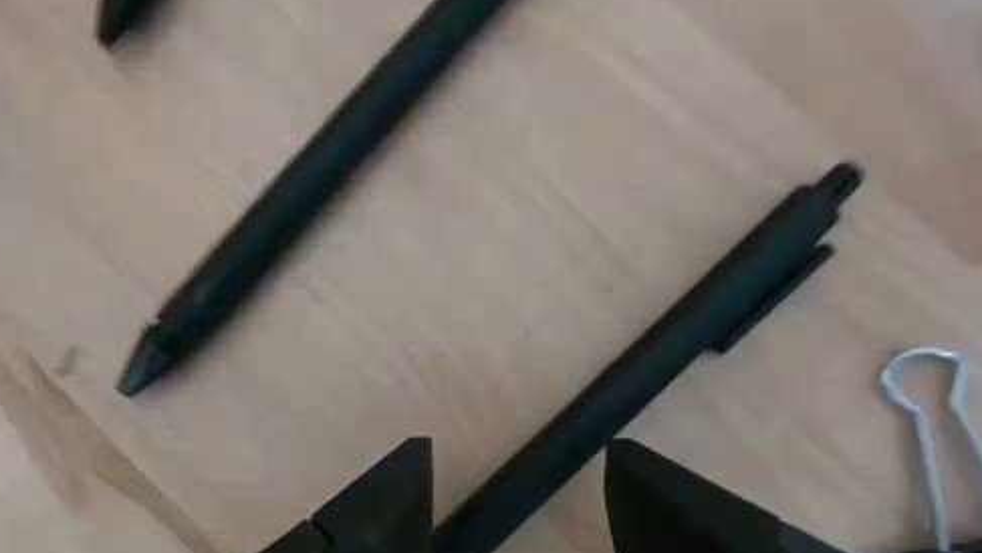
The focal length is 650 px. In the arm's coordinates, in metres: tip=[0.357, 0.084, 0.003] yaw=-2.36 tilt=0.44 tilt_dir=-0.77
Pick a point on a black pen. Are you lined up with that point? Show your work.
Black pen: pixel (654, 370)
Spot straight below the gripper: (512, 456)
Gap right in the picture ~ 0.026 m
Gap up in the picture ~ 0.015 m
Picture right, in the arm's axes = (cos(yaw), sin(yaw)) = (cos(-2.36), sin(-2.36)) = (-0.710, -0.704)
Picture up, in the arm's axes = (-sin(yaw), cos(yaw)) = (0.704, -0.710)
Move = gap right * picture right + gap up * picture up = 0.026 * (-0.710, -0.704) + 0.015 * (0.704, -0.710) = (-0.008, -0.029) m
Goal = tip + move = (0.357, 0.084) + (-0.008, -0.029) = (0.349, 0.055) m
Length of the move = sqrt((-0.008)**2 + (-0.029)**2) = 0.030 m
Lined up (within 0.02 m)? 0.030 >= 0.02, so no
